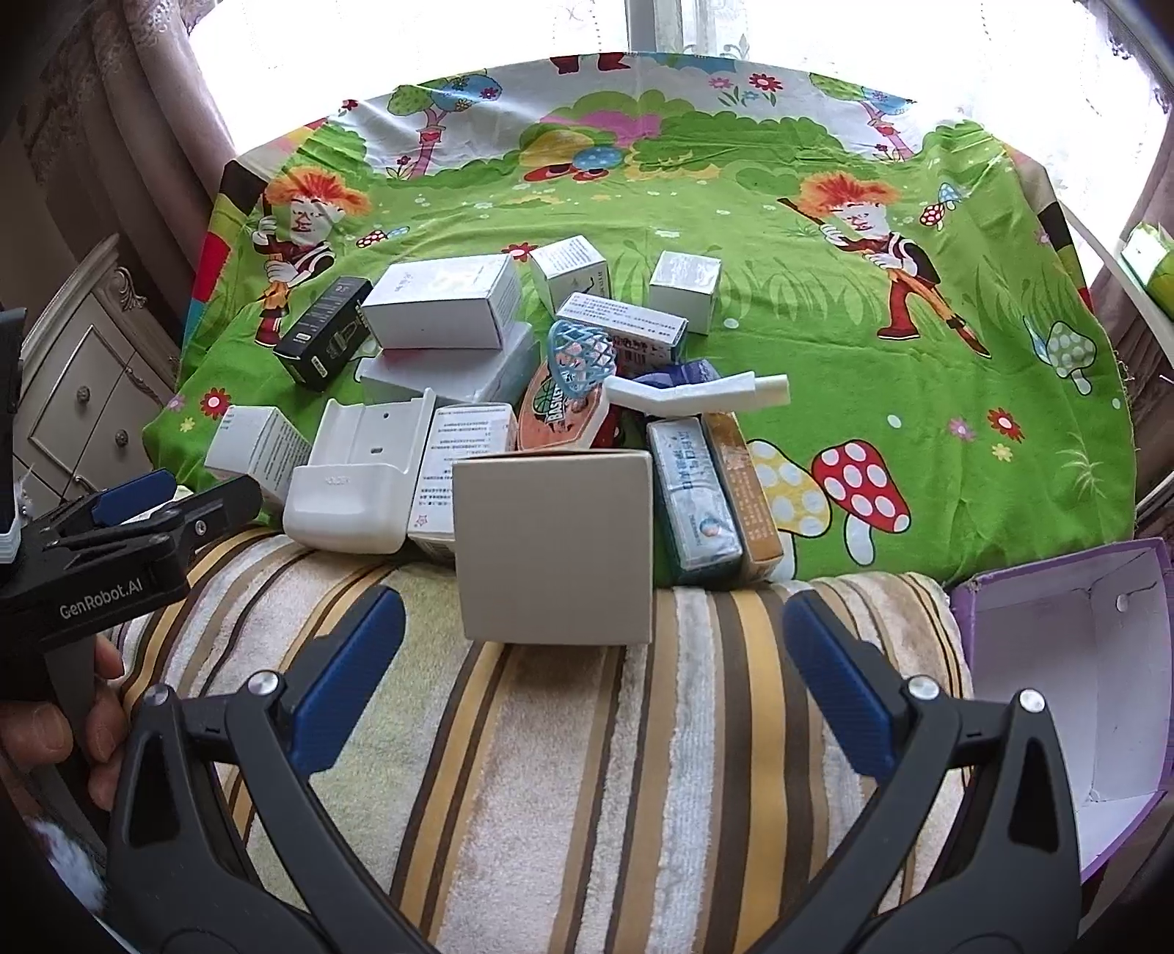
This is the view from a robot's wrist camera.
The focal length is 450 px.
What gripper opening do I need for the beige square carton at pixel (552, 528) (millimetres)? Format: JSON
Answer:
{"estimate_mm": 51}
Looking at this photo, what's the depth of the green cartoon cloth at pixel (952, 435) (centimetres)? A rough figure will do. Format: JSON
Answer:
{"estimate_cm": 22}
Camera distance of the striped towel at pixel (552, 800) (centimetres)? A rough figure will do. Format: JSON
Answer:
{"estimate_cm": 9}
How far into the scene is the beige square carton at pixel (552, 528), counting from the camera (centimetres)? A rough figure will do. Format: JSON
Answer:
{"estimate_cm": 11}
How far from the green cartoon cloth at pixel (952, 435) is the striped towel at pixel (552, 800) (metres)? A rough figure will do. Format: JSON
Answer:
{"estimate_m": 0.28}
